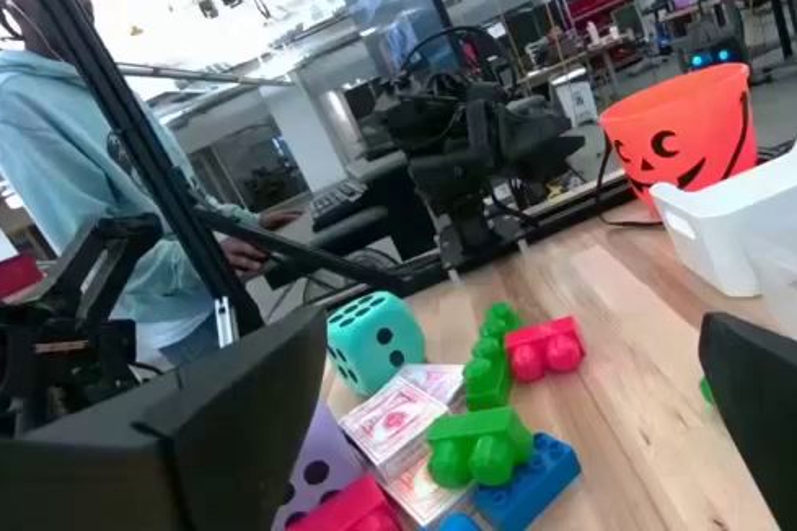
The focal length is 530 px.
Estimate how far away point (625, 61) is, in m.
5.011
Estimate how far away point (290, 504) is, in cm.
35.5
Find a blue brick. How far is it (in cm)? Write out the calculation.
Location: (510, 505)
Edge pixels: (515, 470), (549, 503)
Apparent size = √((549 − 515)² + (503 − 470)²) = 47 px
Physical size ≈ 2.8 cm
Depth = focal length × physical size / apparent size = 530 × 2.8 / 47 = 31.6 cm
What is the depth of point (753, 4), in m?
4.608
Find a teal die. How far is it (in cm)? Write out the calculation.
Location: (377, 344)
Edge pixels: (334, 365), (411, 316)
Apparent size = √((411 − 334)² + (365 − 316)²) = 91 px
Physical size ≈ 9.3 cm
Depth = focal length × physical size / apparent size = 530 × 9.3 / 91 = 54.2 cm
